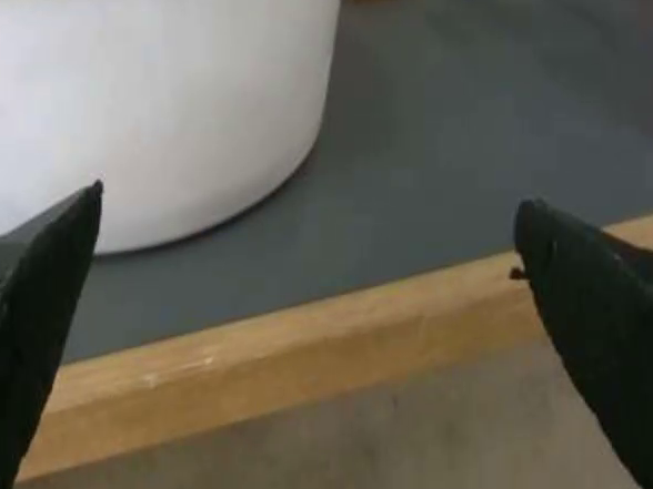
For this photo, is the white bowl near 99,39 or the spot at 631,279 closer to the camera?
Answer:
the spot at 631,279
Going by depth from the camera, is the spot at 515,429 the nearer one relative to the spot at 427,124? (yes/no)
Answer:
no
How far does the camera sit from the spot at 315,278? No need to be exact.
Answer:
approximately 20 centimetres
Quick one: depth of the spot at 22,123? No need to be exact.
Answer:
approximately 16 centimetres
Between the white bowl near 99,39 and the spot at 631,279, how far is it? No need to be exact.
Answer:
approximately 14 centimetres
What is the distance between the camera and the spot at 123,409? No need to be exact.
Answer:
approximately 17 centimetres
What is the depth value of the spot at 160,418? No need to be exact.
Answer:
approximately 17 centimetres
